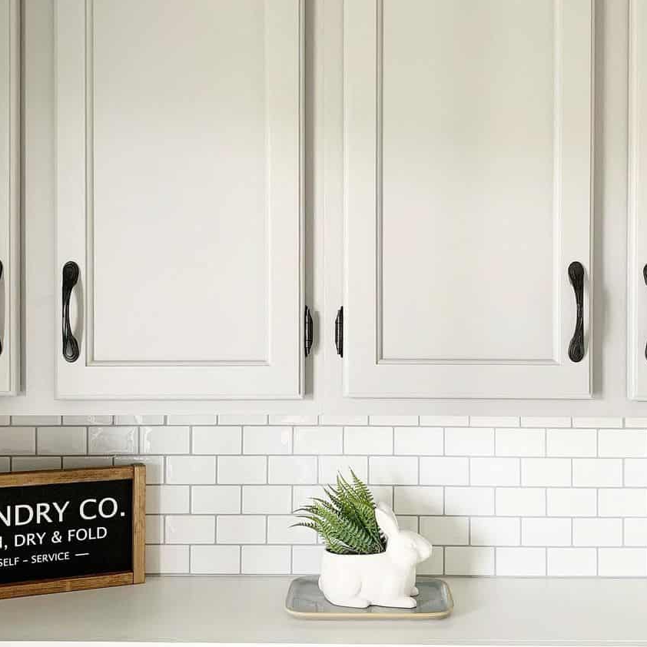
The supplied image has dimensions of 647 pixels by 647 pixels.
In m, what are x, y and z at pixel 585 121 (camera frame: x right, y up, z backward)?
(0.43, 0.33, -1.23)

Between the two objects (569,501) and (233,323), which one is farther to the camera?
(569,501)

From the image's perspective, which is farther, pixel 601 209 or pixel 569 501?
pixel 569 501

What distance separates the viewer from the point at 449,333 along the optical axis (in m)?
1.25

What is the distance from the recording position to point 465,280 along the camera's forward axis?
125cm

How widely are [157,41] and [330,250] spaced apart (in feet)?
1.47

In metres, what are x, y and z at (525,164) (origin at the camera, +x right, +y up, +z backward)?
(0.34, 0.27, -1.25)

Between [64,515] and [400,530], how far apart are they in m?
0.64

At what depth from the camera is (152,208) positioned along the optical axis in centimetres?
128

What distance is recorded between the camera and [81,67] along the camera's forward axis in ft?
4.18

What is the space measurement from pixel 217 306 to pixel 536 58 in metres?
0.67

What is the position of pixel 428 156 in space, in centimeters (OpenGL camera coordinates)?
(18, 28, -125)

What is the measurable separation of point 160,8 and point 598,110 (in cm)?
75

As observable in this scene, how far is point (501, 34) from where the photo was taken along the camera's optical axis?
1.25 meters

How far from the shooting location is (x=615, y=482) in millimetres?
1533

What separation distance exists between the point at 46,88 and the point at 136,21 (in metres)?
0.19

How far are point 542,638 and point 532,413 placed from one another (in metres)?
0.36

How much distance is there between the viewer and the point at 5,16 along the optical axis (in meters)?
1.27

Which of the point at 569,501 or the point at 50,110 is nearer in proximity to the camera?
the point at 50,110

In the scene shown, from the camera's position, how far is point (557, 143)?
4.07 feet

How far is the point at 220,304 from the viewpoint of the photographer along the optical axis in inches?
50.1
